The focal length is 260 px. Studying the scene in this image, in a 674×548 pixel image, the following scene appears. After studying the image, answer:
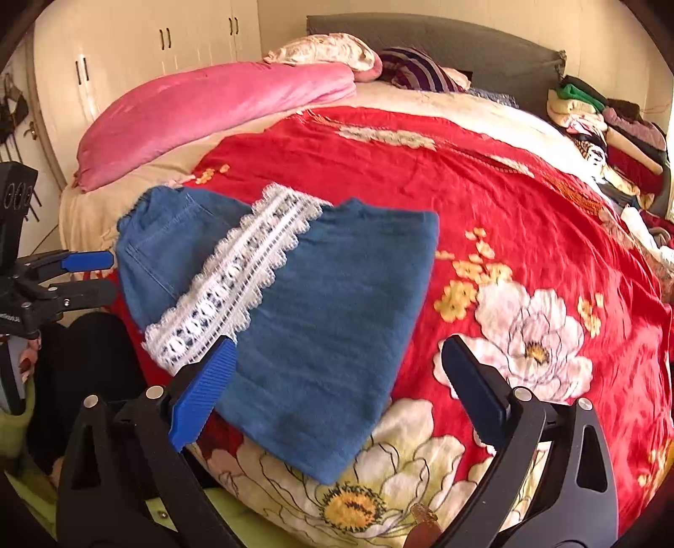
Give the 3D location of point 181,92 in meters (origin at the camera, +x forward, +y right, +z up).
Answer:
(0.541, -0.464, 0.531)

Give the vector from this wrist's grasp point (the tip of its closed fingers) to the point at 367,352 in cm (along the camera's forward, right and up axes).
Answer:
(4.2, 2.0, -2.0)

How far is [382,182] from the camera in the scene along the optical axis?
1.093 ft

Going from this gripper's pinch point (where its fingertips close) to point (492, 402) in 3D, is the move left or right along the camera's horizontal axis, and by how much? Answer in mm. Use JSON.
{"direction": "right", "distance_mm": 50}

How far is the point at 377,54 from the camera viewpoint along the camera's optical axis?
49.93 inches

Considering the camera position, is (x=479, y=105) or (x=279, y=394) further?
(x=479, y=105)

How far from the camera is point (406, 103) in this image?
832mm

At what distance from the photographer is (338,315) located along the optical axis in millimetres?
191

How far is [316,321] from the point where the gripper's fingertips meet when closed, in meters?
0.061

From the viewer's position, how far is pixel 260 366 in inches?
6.60

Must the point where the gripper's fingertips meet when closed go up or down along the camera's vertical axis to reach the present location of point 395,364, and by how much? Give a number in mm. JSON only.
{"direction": "down", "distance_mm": 28}

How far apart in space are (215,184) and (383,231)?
0.286 m

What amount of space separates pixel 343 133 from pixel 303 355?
1.499 feet

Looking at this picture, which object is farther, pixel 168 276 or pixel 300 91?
pixel 300 91

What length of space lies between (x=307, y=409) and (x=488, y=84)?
6.939ft

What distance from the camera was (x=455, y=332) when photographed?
18.5 cm

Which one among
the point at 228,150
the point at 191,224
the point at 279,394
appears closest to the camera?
the point at 279,394

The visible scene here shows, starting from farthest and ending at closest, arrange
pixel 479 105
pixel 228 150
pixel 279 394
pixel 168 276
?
pixel 479 105, pixel 228 150, pixel 168 276, pixel 279 394

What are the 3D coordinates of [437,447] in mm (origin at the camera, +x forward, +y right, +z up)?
(132, 67, -117)

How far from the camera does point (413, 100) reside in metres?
0.883

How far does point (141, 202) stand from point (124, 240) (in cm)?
5.8

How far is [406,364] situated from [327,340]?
0.197 ft

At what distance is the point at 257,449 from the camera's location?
141 mm

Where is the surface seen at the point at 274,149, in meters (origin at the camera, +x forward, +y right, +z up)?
(0.406, -0.107, 0.207)

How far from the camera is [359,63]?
1.066 m

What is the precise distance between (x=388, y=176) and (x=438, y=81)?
4.399 ft

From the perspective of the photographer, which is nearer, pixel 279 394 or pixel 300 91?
pixel 279 394
